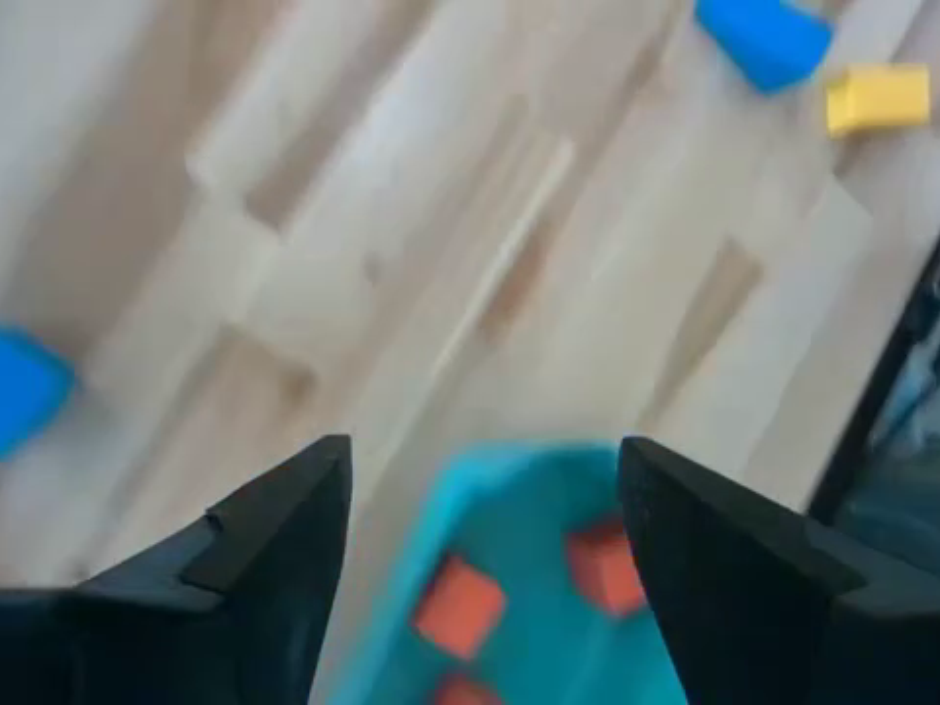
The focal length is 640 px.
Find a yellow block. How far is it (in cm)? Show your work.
Position in the image: (880, 94)
Endpoints: (874, 64), (880, 127)
Size in the image = sqrt((880 - 874)^2 + (127 - 64)^2) = 63 px
Actual size: about 3.3 cm
Distance from the camera = focal length * actual size / size in the image = 640 * 3.3 / 63 = 33.5 cm
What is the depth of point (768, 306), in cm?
34.0
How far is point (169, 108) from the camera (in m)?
0.236
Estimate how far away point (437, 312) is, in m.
0.277
